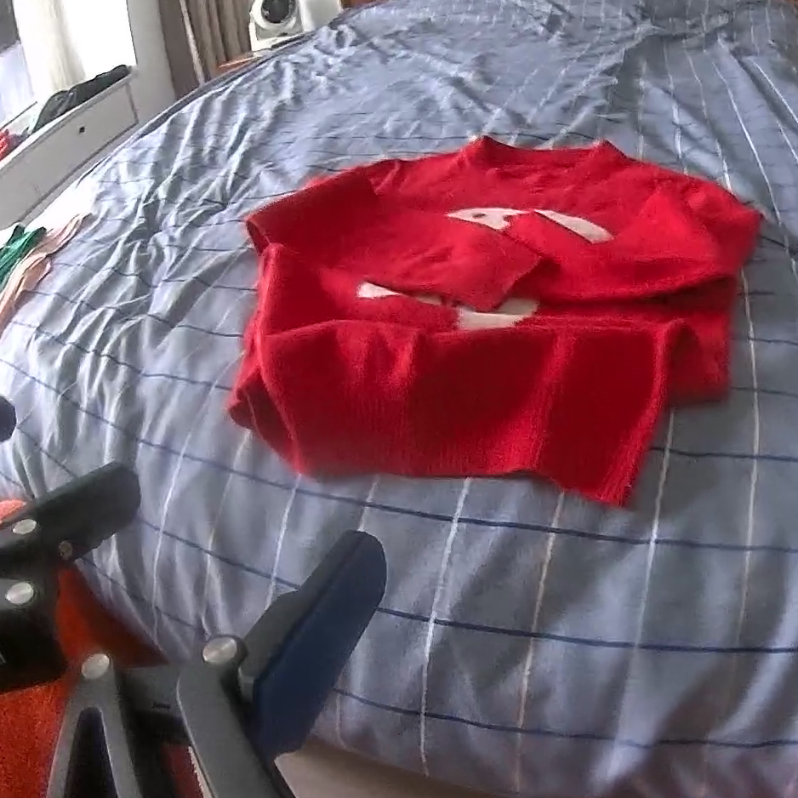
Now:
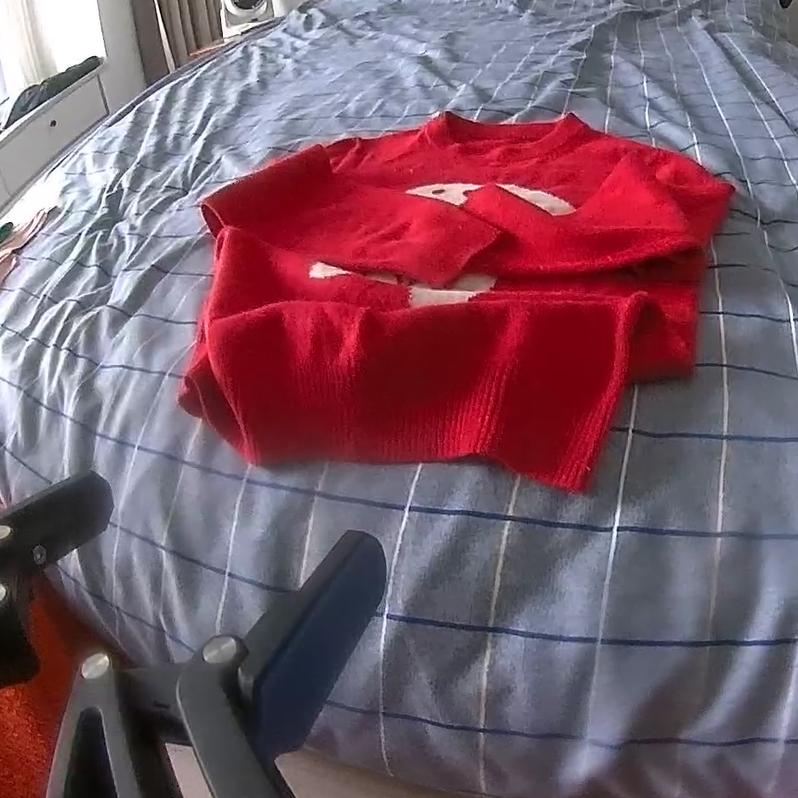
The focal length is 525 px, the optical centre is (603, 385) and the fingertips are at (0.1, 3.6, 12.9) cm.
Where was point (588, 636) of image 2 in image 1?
[626, 641]
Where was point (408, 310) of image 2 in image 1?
[457, 332]
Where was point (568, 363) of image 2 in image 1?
[611, 386]
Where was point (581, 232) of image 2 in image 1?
[620, 260]
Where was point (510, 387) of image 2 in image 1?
[555, 408]
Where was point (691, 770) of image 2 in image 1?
[716, 771]
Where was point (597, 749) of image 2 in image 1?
[629, 750]
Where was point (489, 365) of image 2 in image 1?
[535, 387]
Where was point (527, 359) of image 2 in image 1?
[571, 382]
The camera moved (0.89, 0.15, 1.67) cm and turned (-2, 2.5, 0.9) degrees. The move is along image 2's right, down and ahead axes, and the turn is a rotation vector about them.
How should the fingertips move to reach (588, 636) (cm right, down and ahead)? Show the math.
Match in image 1: (626, 641)
Lens distortion: too large to triangulate
Depth by eye ~ 20.6 cm
Right of the camera ~ -0.6 cm
Down from the camera ~ 10.8 cm
From the fingertips = (right, down, depth) - fingertips = (-0.6, 10.8, 20.6) - (0.1, 3.6, 12.9) = (-0.7, 7.2, 7.7) cm
Between the fingers? no
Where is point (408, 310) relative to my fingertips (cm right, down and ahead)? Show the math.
Match in image 1: (457, 332)
Lens distortion: too large to triangulate
Depth by eye ~ 24.2 cm
Right of the camera ~ -9.5 cm
Down from the camera ~ -3.6 cm
From the fingertips = (right, down, depth) - fingertips = (-9.5, -3.6, 24.2) - (0.1, 3.6, 12.9) = (-9.6, -7.2, 11.3) cm
Between the fingers? no
